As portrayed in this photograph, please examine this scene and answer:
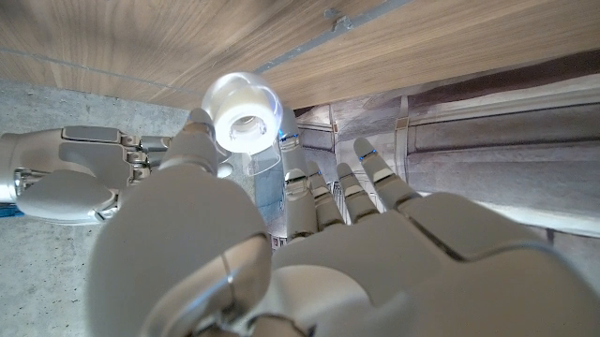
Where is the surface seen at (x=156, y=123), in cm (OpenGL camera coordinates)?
(-43.1, 14.5, -64.4)

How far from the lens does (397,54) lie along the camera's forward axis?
30.9cm

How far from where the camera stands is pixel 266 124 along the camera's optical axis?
138 mm

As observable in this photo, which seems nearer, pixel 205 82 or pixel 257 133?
pixel 257 133

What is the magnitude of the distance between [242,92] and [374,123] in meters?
0.44

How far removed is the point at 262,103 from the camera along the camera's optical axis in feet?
0.43

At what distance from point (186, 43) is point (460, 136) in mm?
464

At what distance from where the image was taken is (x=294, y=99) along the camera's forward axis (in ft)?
1.81

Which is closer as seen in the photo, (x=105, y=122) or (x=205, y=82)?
(x=205, y=82)

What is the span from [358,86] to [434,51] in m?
0.16

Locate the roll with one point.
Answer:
(242, 114)

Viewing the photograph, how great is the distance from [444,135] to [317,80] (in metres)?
0.26

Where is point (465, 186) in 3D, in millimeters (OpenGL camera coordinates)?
(299, -21, -368)

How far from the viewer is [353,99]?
537 millimetres

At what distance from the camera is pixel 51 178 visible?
0.18 metres

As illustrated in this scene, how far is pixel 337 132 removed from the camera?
1.913 ft

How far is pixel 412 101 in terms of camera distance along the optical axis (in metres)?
0.44

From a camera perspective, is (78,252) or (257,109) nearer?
(257,109)
